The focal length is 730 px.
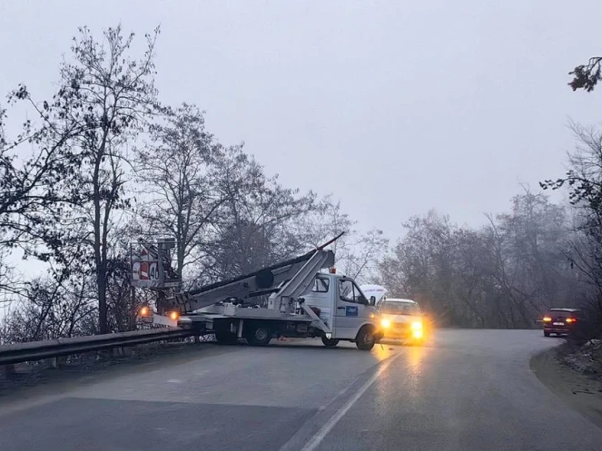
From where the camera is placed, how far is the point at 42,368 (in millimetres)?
15317

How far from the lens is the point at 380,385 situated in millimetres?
13808

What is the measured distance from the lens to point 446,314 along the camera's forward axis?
61.1 metres

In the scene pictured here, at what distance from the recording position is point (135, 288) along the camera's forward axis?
24258mm

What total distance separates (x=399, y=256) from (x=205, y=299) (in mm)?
44261

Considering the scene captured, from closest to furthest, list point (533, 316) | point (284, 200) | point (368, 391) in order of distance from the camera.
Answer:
point (368, 391) < point (284, 200) < point (533, 316)

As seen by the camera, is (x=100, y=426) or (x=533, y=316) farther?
(x=533, y=316)

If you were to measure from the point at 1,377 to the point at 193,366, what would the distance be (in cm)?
430

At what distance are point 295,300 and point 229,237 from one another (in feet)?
34.5

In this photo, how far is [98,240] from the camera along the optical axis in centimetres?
2177

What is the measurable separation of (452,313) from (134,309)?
42.0m

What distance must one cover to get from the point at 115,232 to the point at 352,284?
8.10m

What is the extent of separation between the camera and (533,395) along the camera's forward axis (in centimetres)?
1327

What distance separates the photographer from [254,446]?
8090mm

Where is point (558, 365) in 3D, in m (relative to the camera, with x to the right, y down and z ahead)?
(7.45, 4.04, 20.96)

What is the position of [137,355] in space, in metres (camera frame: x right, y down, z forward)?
(-4.32, 3.43, 19.41)

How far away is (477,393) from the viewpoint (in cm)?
1312

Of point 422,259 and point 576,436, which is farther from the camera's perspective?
point 422,259

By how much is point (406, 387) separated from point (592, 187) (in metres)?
11.6

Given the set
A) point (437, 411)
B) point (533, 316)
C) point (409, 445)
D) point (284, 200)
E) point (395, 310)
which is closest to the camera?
point (409, 445)

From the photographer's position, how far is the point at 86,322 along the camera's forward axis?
23.1 meters

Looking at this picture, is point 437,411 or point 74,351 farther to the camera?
point 74,351

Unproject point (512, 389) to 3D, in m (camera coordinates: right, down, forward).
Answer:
(4.06, 3.16, 13.96)
